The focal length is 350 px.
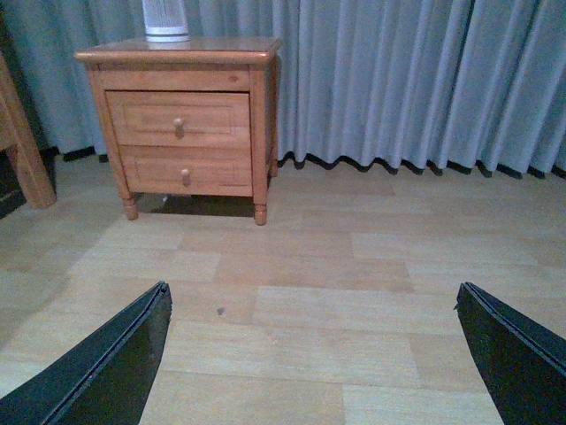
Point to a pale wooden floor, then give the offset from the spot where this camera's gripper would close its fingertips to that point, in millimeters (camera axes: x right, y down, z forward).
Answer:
(354, 257), offset (193, 92, 901)

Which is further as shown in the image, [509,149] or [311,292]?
[509,149]

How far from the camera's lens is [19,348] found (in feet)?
2.347

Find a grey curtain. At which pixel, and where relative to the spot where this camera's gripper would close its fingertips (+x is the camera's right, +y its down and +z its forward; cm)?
(424, 80), offset (44.8, -46.1, 102.5)

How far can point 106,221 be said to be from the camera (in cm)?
113.2

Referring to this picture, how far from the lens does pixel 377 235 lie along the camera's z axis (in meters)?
1.089

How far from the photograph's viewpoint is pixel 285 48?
1.079 metres

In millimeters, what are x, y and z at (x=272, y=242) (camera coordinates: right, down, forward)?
(-31, 76, 1054)

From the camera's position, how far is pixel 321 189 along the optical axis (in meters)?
1.324

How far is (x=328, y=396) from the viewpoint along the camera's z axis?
637mm

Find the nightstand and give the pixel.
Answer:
(225,46)

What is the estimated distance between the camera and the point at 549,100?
109.1 cm

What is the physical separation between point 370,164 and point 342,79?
418 millimetres

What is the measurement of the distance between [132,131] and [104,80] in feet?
0.445

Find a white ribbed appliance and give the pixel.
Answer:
(165, 21)

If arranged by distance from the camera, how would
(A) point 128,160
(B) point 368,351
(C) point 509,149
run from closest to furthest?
(B) point 368,351 → (A) point 128,160 → (C) point 509,149

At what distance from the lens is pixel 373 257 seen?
3.289ft

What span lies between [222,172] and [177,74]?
26.6 centimetres

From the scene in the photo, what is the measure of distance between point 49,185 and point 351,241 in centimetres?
101.1

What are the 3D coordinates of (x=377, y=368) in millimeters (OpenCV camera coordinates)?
(185, 299, 689)

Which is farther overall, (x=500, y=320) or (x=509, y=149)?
(x=509, y=149)
